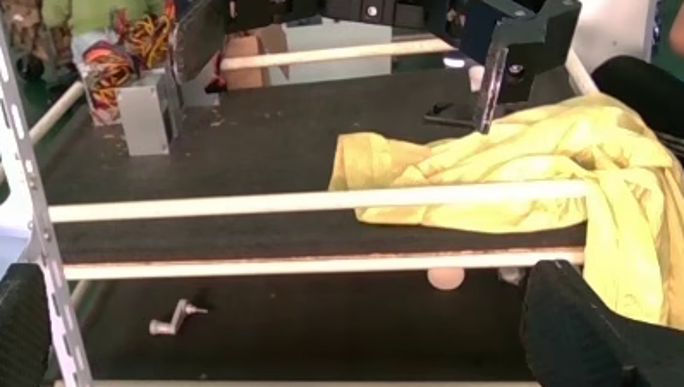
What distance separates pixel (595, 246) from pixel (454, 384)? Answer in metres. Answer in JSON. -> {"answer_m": 0.38}
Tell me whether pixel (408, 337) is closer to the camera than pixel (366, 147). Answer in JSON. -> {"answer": false}
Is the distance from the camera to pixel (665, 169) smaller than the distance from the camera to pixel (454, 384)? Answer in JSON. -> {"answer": true}
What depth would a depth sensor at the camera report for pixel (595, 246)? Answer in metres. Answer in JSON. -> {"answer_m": 1.12}
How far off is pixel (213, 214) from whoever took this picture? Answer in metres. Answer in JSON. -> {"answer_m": 1.22}
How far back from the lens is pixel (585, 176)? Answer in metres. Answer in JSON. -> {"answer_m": 1.12}
